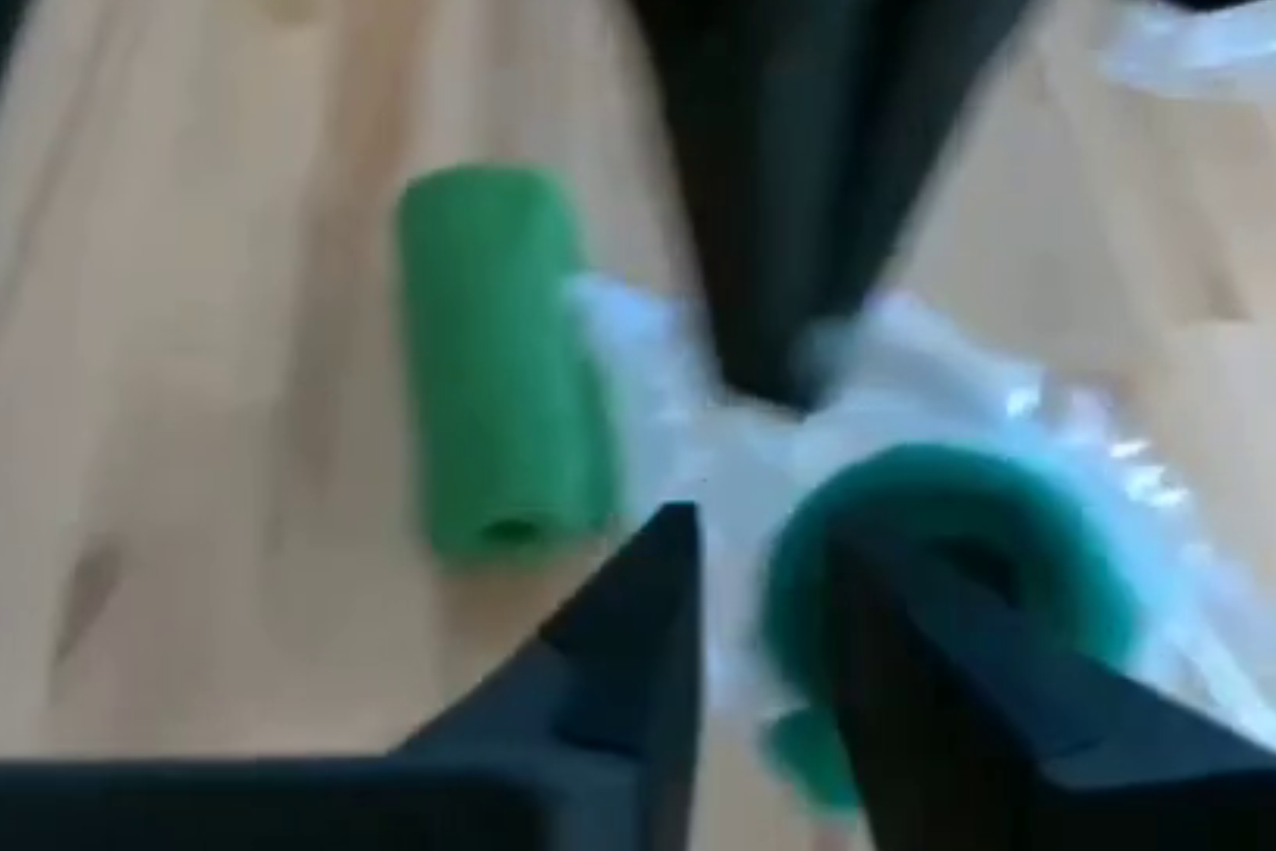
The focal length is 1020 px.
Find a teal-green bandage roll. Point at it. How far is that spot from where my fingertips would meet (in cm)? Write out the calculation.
Where the fingertips would meet: pixel (772, 544), depth ≈ 10.9 cm
Teal-green bandage roll: pixel (514, 430), depth ≈ 24.0 cm
Ahead = object depth - fingertip depth = 24.0 - 10.9 = 13.1 cm
Right of the fingertips ≈ -4.8 cm
Down from the fingertips ≈ -0.5 cm
Total distance = √(ahead² + right² + down²) = √(13.1² + (-4.8)² + (-0.5)²) = 14.0 cm
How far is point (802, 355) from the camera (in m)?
0.102
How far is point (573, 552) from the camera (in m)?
0.263
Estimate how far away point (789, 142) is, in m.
0.097
